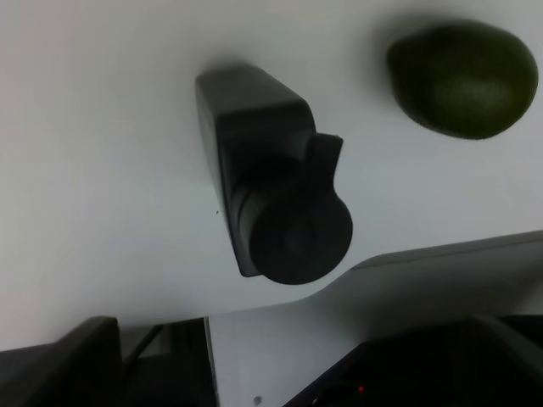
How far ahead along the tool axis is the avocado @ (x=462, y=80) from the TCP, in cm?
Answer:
14.8 centimeters forward.
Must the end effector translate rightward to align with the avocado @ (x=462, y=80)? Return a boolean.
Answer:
True
